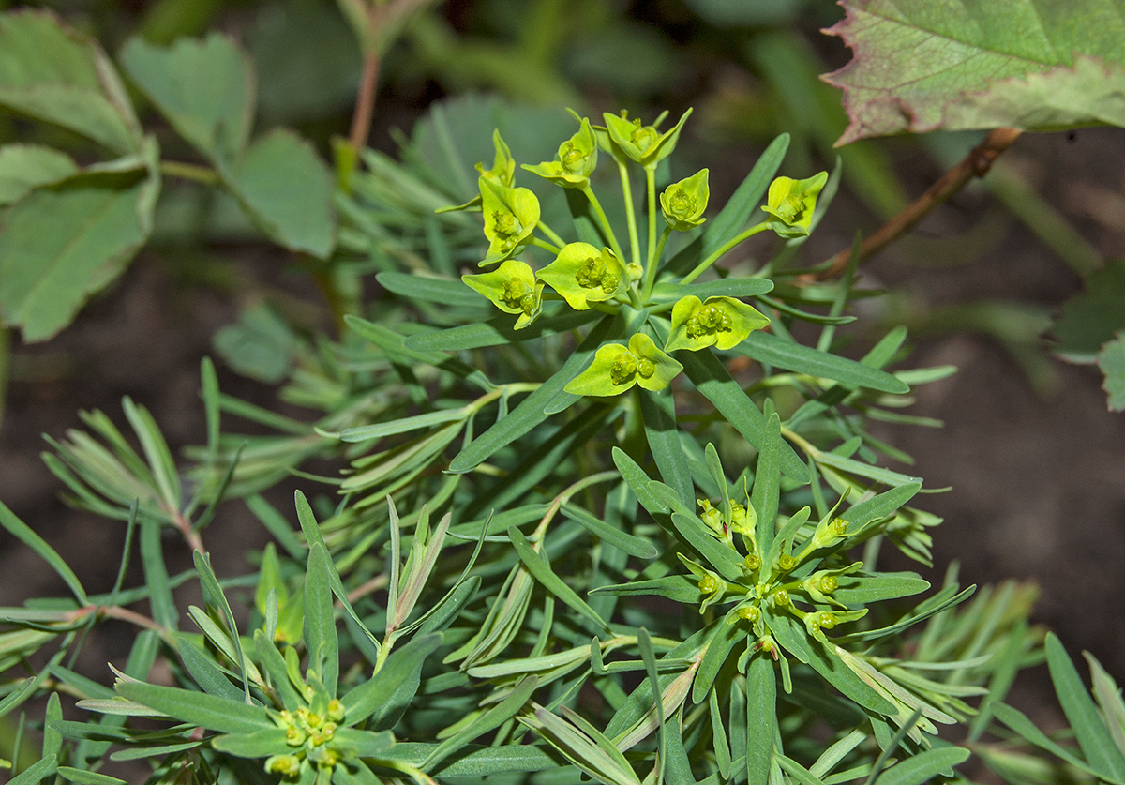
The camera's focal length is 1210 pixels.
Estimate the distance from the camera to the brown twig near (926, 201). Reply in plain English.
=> From the look of it, the brown twig near (926, 201) is 14.6 cm from the camera.
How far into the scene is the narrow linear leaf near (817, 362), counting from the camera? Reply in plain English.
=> The camera is separated from the narrow linear leaf near (817, 362) by 11.5 cm.
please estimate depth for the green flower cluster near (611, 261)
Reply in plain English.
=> From the lens, the green flower cluster near (611, 261) is about 11.1 cm away.
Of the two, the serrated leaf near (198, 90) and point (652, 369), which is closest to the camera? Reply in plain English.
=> Looking at the serrated leaf near (198, 90) and point (652, 369), the camera sits closer to point (652, 369).
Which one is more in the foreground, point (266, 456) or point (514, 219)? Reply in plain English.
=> Between point (266, 456) and point (514, 219), the one closer to the camera is point (514, 219).
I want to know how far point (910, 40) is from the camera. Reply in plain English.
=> Relative to the camera, point (910, 40) sits at a depth of 12.8 cm.
